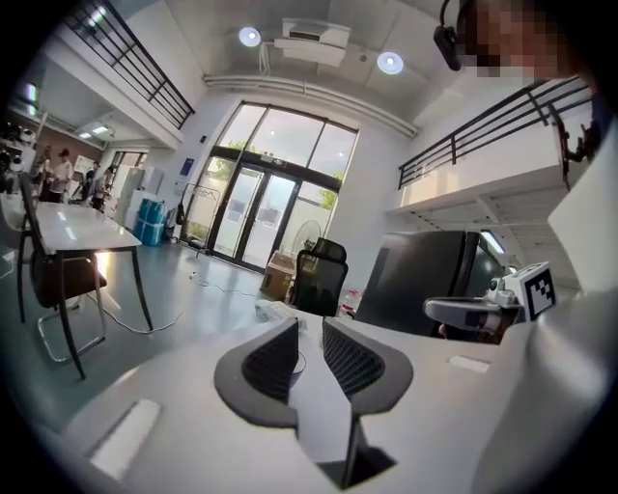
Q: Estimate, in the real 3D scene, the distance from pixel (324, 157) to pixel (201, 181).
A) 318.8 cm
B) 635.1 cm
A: A
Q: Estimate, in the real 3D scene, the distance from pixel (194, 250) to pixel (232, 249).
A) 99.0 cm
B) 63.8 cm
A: A
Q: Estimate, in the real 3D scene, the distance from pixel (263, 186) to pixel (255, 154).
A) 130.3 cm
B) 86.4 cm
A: B
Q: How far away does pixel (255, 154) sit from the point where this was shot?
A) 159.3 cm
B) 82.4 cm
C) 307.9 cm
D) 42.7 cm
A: C
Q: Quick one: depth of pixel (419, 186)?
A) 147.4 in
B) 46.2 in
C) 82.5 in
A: C
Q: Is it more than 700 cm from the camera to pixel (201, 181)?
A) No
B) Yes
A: A
